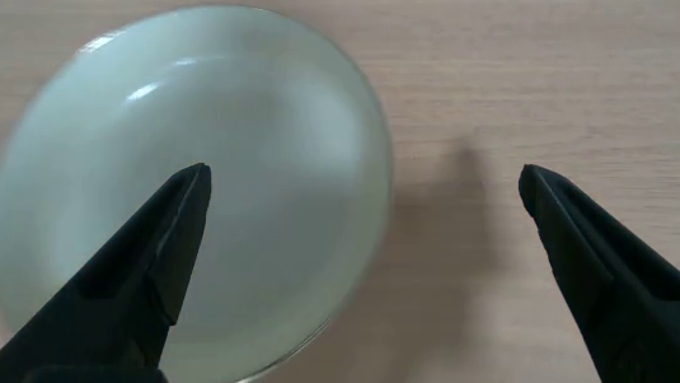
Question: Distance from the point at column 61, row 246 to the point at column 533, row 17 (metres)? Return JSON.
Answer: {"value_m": 0.22}

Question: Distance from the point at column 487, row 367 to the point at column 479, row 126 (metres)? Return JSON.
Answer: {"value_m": 0.09}

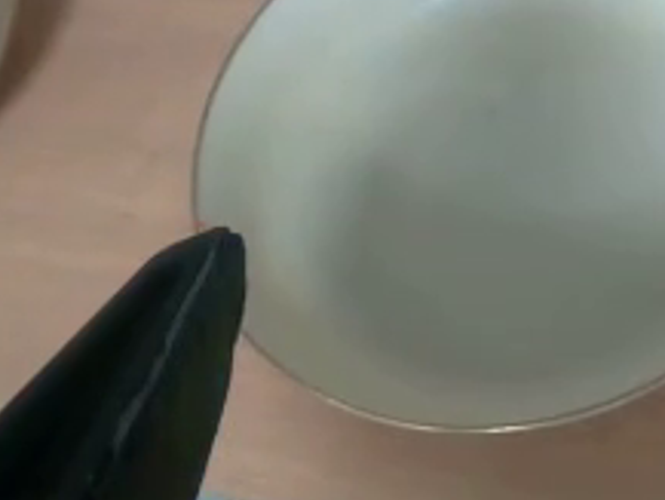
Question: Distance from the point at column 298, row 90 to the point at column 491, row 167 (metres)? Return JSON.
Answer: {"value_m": 0.05}

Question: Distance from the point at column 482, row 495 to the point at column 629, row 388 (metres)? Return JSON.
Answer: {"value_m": 0.05}

